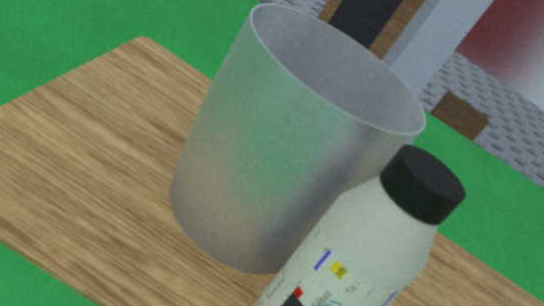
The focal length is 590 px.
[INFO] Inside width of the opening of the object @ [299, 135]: 9.3 cm
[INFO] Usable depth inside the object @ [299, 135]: 10.0 cm
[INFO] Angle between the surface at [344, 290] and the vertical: 0°
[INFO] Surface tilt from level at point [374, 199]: 68°
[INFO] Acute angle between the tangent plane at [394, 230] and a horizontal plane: 68°
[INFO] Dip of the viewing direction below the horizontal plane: 29°
